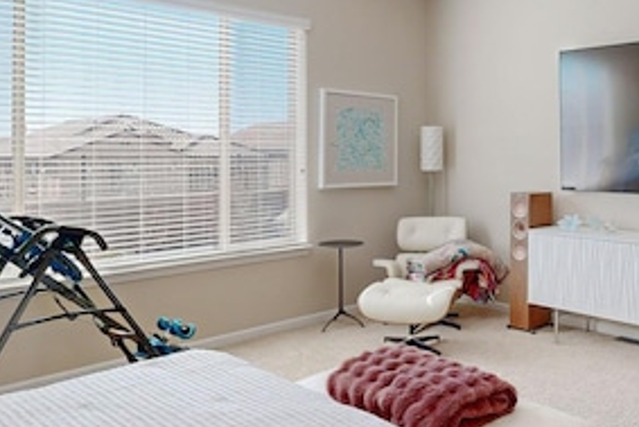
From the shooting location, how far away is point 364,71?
198 inches

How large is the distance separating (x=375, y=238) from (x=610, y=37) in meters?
2.51

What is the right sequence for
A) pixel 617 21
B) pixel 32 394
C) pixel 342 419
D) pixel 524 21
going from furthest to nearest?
pixel 524 21
pixel 617 21
pixel 32 394
pixel 342 419

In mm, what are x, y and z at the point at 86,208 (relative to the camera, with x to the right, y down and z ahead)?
(-1279, -60, 4047)

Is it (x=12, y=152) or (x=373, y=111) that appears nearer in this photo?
(x=12, y=152)

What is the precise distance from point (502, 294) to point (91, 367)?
9.42ft

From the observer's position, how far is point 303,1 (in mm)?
4638

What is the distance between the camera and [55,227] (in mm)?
3106

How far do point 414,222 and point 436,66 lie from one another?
146cm

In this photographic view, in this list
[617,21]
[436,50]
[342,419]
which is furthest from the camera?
[436,50]

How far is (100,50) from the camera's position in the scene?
4015mm

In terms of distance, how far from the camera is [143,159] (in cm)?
421

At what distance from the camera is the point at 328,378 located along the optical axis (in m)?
2.42

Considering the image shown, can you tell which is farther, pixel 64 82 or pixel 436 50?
pixel 436 50

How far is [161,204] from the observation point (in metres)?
4.29

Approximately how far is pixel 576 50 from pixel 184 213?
116 inches

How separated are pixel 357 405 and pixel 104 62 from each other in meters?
2.81

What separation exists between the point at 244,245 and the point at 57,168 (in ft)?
4.13

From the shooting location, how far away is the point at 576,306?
3837 mm

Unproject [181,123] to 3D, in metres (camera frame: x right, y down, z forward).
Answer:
(-0.84, -0.62, 4.32)

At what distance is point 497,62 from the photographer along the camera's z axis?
4.73 metres

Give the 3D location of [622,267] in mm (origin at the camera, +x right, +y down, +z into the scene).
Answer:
(1914, 357, 3533)

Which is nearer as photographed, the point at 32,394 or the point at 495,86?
the point at 32,394
